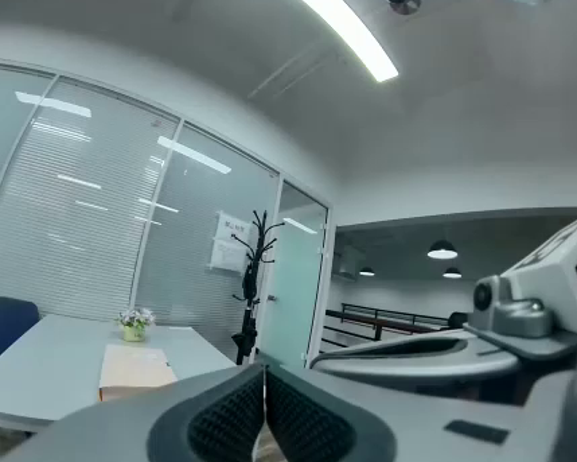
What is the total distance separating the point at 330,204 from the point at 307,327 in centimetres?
158.6

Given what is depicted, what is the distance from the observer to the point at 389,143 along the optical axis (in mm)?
2553

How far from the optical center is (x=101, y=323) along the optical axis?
823 millimetres

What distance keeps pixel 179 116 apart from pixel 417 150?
2.510 meters

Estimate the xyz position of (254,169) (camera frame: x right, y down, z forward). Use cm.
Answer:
(-31.0, -59.8, 190.7)

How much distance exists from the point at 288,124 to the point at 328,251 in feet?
5.260

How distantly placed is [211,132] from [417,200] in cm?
211.8

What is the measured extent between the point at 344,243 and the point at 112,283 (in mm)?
5478

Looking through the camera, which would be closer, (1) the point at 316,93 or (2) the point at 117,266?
(2) the point at 117,266

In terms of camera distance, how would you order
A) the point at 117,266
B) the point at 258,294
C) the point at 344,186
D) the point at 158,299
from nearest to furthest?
1. the point at 117,266
2. the point at 158,299
3. the point at 258,294
4. the point at 344,186

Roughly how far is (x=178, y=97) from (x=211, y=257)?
140.1cm

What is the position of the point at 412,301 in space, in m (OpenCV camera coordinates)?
(3.730, 1.953, 5.418)

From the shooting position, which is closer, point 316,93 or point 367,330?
point 316,93

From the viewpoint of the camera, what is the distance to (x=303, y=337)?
216.7 centimetres

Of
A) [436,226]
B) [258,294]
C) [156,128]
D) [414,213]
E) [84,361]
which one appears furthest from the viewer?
[436,226]

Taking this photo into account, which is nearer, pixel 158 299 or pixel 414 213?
pixel 158 299

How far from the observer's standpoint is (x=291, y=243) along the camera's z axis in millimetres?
2229

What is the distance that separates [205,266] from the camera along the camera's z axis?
1.443 m

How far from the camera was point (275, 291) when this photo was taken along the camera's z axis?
6.902 feet

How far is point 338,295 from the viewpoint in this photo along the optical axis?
20.942ft

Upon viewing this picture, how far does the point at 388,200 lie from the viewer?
230.9 centimetres

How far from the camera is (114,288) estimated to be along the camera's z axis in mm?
972

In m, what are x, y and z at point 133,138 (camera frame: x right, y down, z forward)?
(-1.078, -0.715, 1.173)
